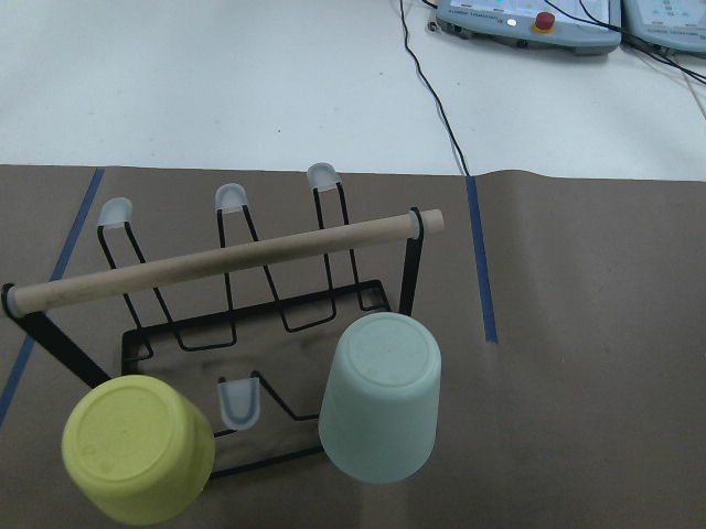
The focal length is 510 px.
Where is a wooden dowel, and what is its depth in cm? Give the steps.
Location: (89, 287)
Opposite edges: (9, 303), (417, 226)
Span in the image = √((417 - 9)² + (303 - 226)²) = 415 px
Actual span ≈ 21.9 cm
Depth = focal length · actual span / span in the image = 510 · 21.9 / 415 = 26.9 cm
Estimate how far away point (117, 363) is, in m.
0.43
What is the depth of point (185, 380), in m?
0.42
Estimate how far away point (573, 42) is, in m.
0.81
